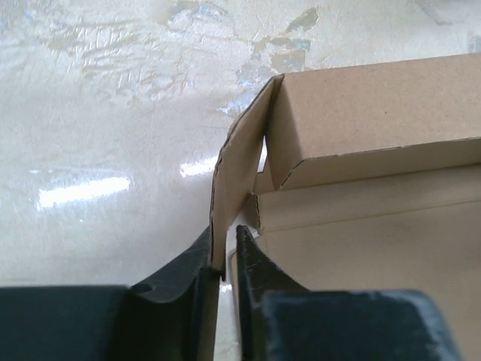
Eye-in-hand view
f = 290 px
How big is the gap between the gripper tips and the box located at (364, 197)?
124 mm
